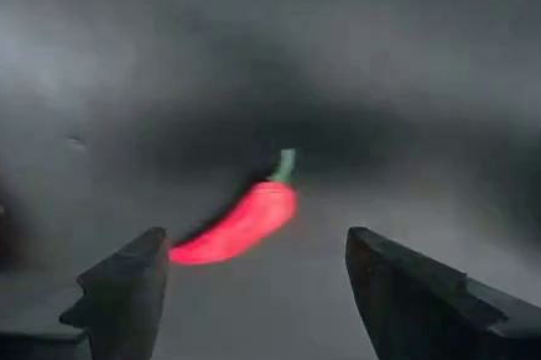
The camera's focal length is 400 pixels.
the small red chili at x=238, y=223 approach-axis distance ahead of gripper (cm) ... 3
